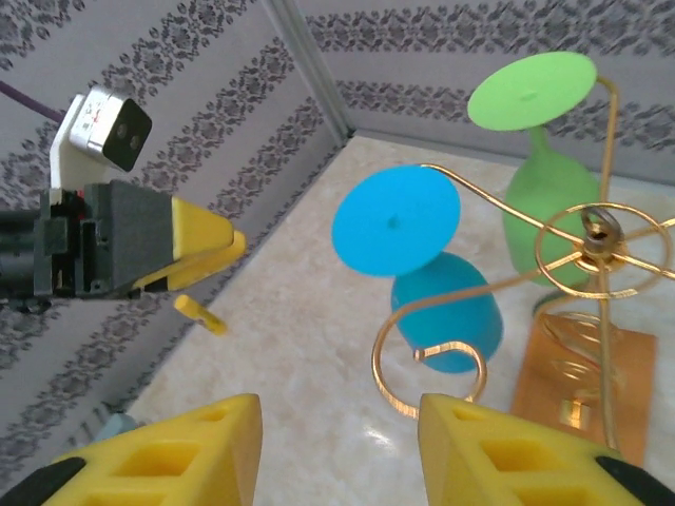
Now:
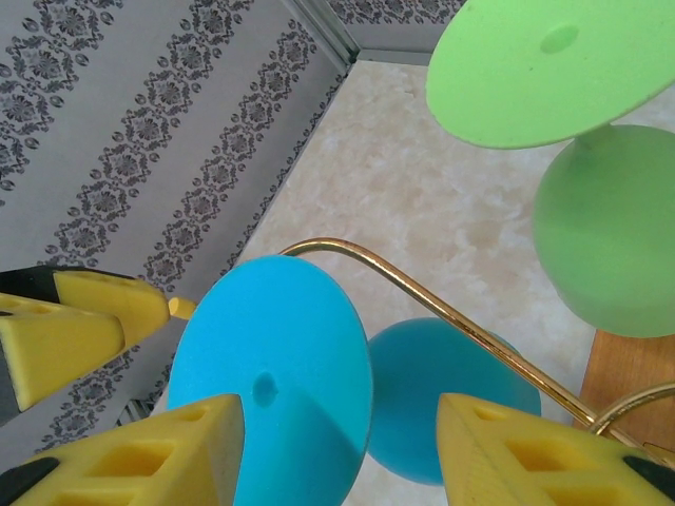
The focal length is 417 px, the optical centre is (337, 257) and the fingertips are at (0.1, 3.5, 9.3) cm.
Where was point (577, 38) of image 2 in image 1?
[536, 97]
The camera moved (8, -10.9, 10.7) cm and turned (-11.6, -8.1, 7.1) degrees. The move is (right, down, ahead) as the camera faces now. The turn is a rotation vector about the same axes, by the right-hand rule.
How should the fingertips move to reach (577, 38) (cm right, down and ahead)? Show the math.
Match in image 1: (536, 97)
Lens distortion: small
Corrected for the turn = (536, 97) rotated by (11.6, 8.1, -7.1) degrees = (612, -63)
Disparity in y = -63 - 38 = -101 px
Pixels from centre = -63 - 257 = -320 px
Depth = (focal length * move down - pixels from centre * move ahead) / disparity = (417 * (-10.9) - (-320) * 10.7) / (-101) = (-4545.3 - (-3424)) / (-101) = -1121.3 / (-101) = 11.1 cm
Right of the camera = (x - centre x) * depth / focal length = (577 - 337) * 11.1 / 417 = 6.4 cm
Down from the camera = (y - centre y) * depth / focal length = (38 - 257) * 11.1 / 417 = -5.8 cm
From the fingertips = (right, down, depth) - fingertips = (6.4, -5.8, 11.1) - (0.1, 3.5, 9.3) = (6.3, -9.3, 1.8) cm
Is that point where the fingertips would close? no
